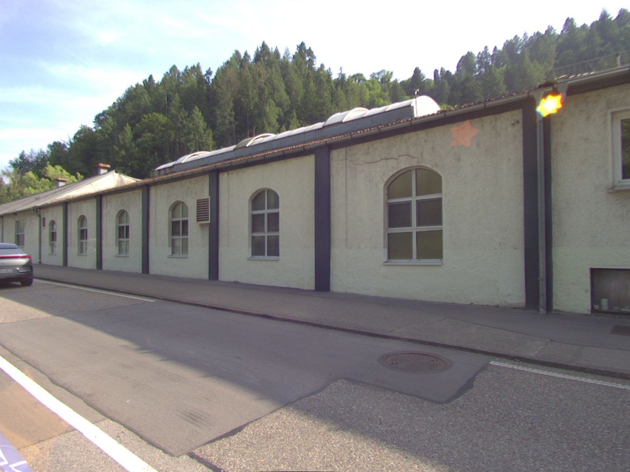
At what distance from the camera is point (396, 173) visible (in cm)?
946

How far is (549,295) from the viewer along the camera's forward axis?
7.23 m

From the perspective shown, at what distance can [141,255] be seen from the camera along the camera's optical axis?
17.2 m

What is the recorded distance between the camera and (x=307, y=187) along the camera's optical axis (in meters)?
11.2

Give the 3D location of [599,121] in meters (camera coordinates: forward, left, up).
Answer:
(7.10, -4.96, 1.94)

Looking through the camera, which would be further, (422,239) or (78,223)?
(78,223)

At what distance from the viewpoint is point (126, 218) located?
18570 millimetres

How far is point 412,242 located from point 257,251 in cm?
592

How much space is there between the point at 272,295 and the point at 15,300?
23.5 ft

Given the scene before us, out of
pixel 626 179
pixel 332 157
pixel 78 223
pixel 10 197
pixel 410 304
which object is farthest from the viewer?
pixel 10 197

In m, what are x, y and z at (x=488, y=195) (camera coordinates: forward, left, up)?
(8.17, -3.52, 0.81)

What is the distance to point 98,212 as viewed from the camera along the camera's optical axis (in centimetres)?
1979

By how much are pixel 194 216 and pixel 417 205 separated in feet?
28.9

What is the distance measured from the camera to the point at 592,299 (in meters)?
7.08

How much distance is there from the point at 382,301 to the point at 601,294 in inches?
166

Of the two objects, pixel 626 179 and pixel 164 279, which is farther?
pixel 164 279

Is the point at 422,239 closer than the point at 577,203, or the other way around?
the point at 577,203

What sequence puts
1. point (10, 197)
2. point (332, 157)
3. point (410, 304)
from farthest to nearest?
point (10, 197)
point (332, 157)
point (410, 304)

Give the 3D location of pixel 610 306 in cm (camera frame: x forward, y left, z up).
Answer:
(710, -514, -120)

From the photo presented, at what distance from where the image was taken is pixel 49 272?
1194cm

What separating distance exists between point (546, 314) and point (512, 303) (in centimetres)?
65

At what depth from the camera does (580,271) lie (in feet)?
23.6

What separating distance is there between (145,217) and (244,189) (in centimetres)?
641
